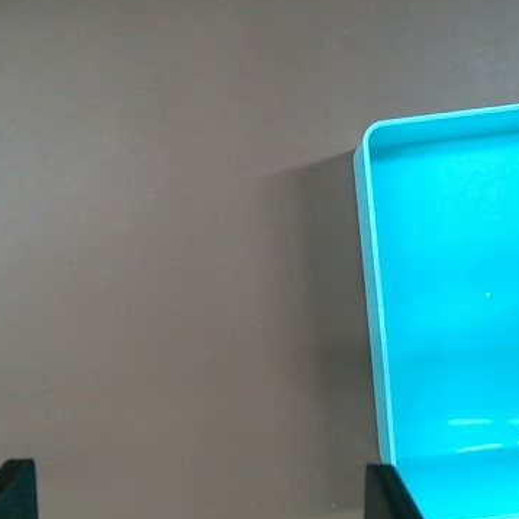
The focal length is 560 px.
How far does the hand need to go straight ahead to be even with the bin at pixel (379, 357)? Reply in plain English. The approach-axis offset between the TCP and the bin at pixel (379, 357) is 11.6 inches.
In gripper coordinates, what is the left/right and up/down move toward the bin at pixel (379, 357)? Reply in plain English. In the gripper frame, pointing the fingers straight at the bin at pixel (379, 357) calls for a shift of 5.0 inches to the right and 1.8 inches down.
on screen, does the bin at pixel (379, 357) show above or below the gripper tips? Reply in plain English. In the picture, the bin at pixel (379, 357) is above the gripper tips.
